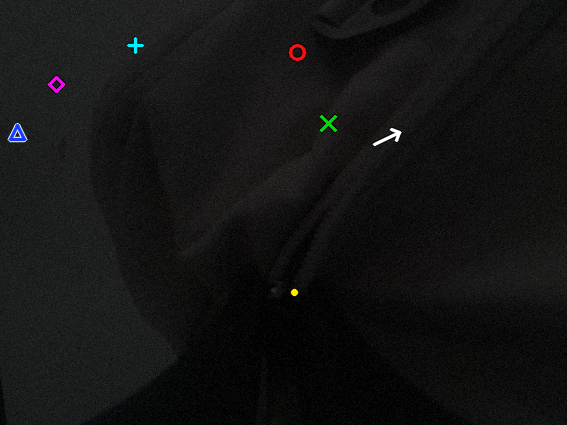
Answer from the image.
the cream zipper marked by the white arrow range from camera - 115 millimeters
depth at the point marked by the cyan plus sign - 299 millimeters
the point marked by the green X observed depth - 123 millimeters
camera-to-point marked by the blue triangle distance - 301 millimeters
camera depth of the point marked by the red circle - 144 millimeters
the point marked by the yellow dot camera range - 111 millimeters
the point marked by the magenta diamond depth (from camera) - 305 millimeters
